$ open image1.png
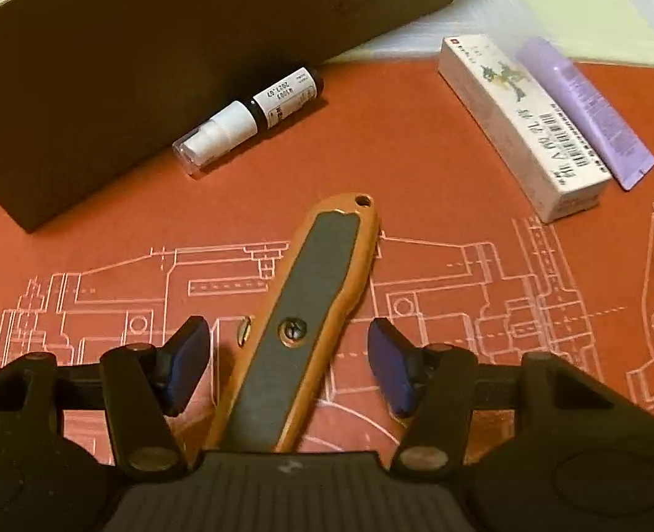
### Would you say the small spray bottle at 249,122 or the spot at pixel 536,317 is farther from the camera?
small spray bottle at 249,122

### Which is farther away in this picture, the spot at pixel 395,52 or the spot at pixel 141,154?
spot at pixel 395,52

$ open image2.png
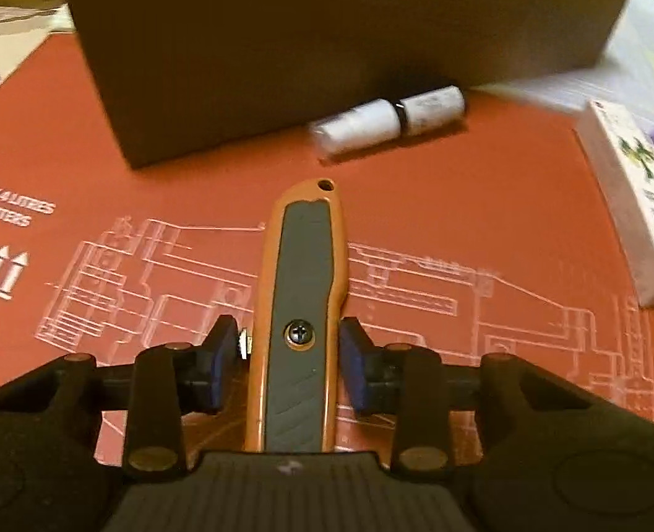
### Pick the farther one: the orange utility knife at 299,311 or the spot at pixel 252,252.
spot at pixel 252,252

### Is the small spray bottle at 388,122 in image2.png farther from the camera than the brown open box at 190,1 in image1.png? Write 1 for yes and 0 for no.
1

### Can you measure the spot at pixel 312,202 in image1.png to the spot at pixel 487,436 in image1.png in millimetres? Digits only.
133

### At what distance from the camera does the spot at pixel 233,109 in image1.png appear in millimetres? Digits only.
222

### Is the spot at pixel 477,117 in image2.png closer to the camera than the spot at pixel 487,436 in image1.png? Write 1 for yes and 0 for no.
0

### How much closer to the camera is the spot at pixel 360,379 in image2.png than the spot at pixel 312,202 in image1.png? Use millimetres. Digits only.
109

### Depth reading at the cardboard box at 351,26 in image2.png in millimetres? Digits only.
185

